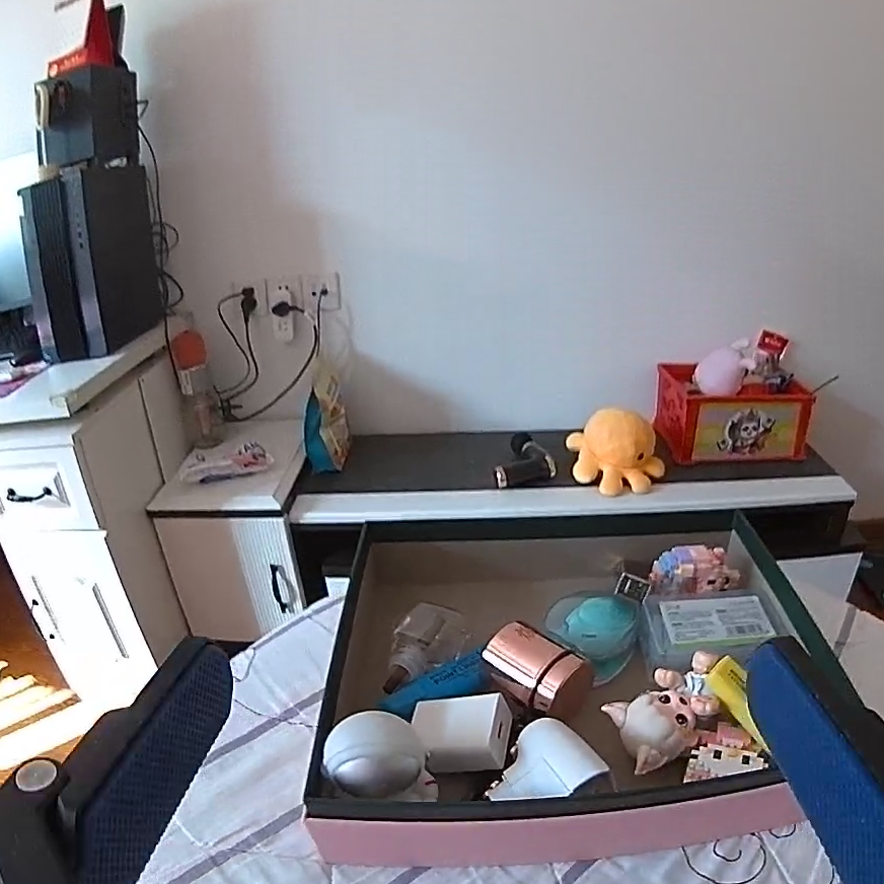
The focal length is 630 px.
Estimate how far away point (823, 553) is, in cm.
121.4
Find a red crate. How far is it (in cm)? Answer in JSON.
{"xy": [733, 416], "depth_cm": 127.2}
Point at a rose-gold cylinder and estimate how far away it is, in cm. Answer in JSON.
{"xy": [537, 669], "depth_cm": 32.5}
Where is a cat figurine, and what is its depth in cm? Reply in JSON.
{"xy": [652, 725], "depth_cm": 29.2}
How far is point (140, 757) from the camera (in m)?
0.07
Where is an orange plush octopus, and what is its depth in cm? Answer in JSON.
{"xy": [613, 449], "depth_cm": 120.4}
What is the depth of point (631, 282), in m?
1.36
